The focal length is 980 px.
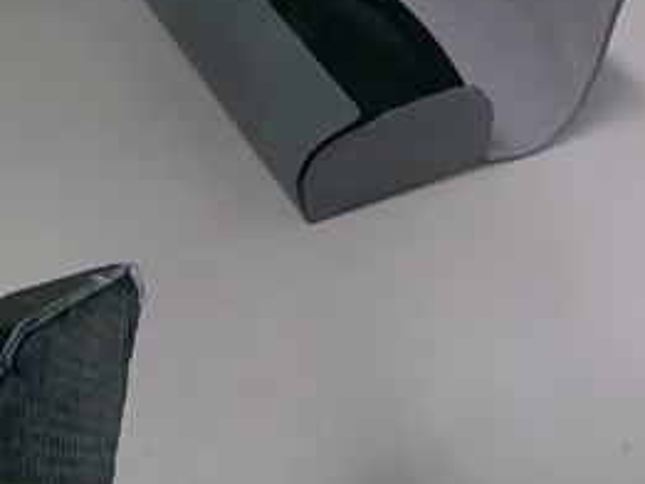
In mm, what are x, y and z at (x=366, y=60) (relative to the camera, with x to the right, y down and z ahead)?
(12, -48, 260)

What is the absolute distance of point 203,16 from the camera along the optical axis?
0.27 m

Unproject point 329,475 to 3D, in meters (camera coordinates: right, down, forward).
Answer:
(0.002, 0.046, 0.192)

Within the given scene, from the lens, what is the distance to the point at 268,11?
256mm

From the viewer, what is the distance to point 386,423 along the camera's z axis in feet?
0.66

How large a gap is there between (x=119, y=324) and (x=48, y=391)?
0.02 metres

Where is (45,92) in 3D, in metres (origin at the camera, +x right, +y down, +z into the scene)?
(-0.077, -0.042, 0.278)

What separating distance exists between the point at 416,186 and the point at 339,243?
31mm

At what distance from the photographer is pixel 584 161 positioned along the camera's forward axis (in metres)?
0.27

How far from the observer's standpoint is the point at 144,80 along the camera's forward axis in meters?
0.29

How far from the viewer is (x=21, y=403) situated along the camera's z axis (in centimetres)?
7.3

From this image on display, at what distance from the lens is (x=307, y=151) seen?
0.771ft

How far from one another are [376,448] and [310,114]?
84 mm

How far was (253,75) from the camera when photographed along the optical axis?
0.828 ft

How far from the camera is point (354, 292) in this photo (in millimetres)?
231

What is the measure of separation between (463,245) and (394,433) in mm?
63
